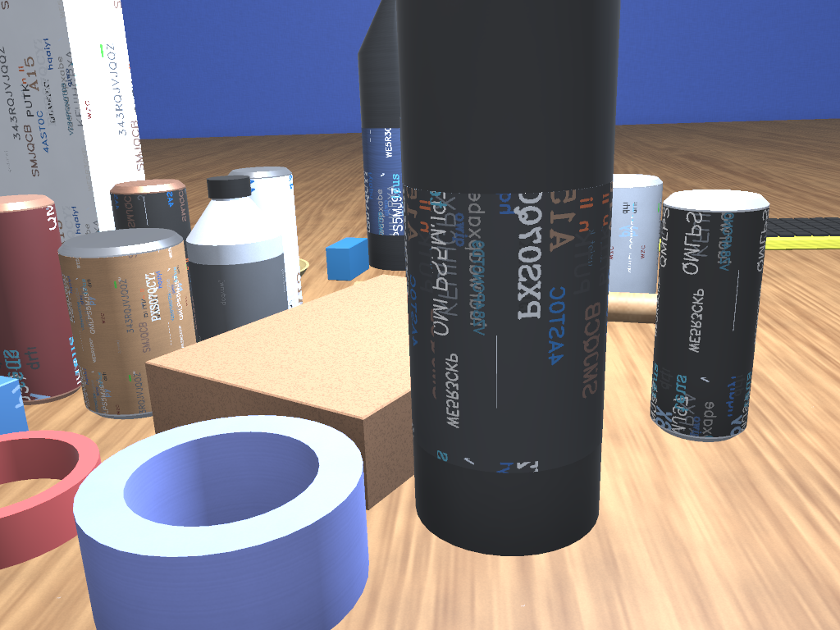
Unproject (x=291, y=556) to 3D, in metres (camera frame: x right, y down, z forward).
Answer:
(-0.045, 0.084, 0.258)

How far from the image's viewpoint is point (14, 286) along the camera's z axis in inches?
18.44

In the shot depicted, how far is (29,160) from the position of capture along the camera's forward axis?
0.62 metres

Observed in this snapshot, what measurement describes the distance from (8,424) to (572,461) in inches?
12.75

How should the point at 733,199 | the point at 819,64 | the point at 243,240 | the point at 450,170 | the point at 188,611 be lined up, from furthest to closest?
the point at 819,64 > the point at 243,240 > the point at 733,199 > the point at 450,170 > the point at 188,611

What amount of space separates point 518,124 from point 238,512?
0.706 ft

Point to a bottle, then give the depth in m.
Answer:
(235, 260), 0.510 m

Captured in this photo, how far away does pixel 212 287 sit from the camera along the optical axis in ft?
1.70

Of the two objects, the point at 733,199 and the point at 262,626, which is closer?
the point at 262,626

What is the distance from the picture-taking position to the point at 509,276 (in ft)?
0.93

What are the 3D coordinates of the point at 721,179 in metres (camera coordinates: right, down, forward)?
(0.613, -0.276, 1.507)

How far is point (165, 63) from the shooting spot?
3671mm

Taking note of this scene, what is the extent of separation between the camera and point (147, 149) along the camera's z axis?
9.781ft

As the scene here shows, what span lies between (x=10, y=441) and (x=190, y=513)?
0.13 m

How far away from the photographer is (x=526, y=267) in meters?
0.28

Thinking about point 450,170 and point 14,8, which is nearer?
point 450,170

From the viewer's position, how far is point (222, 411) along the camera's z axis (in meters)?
0.40

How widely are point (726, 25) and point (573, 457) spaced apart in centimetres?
369.7
